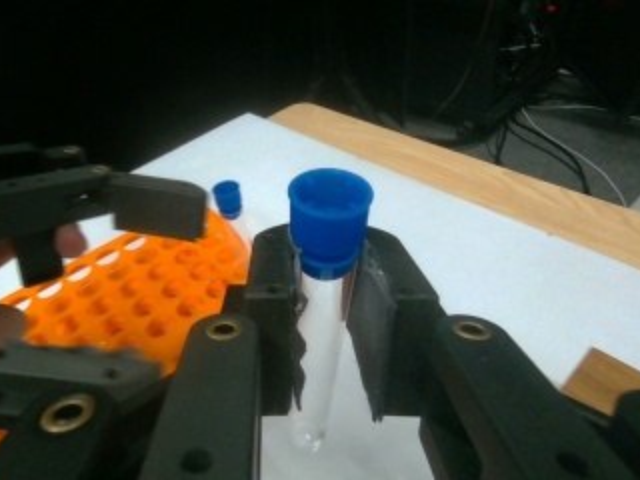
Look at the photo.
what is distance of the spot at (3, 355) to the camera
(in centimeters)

9.6

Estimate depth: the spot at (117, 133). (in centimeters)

103.9

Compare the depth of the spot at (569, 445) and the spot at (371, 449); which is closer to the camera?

spot at (569, 445)

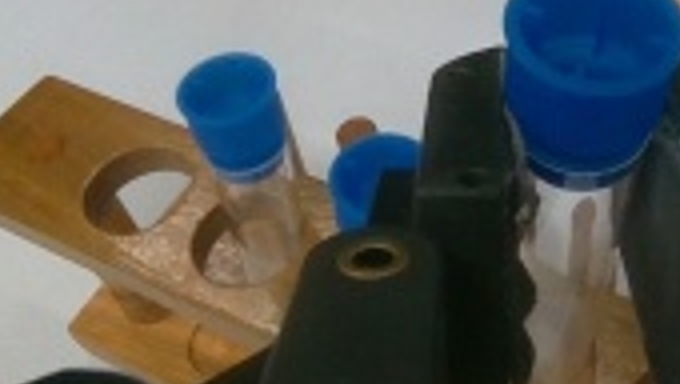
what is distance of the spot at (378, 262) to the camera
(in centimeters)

6.9

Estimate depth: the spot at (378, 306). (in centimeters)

6.2

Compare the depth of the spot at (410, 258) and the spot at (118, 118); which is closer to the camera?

spot at (410, 258)

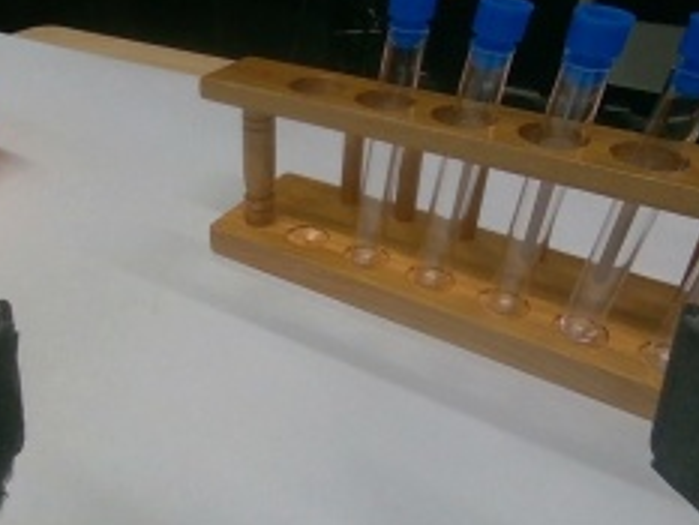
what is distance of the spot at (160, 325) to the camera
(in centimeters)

26.4

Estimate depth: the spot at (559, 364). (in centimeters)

24.7

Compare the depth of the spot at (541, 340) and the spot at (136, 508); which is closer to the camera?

spot at (136, 508)

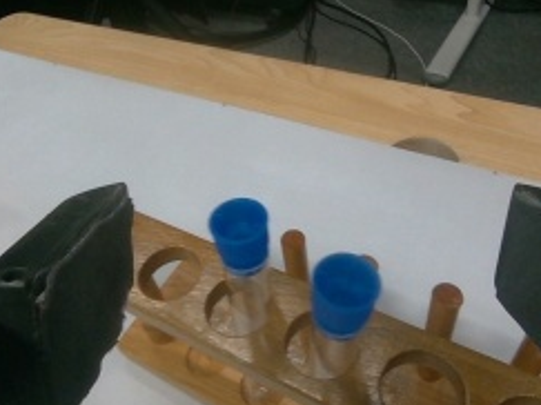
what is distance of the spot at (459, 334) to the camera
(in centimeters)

23.1

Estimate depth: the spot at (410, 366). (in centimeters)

14.3

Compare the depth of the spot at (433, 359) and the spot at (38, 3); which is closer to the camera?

spot at (433, 359)

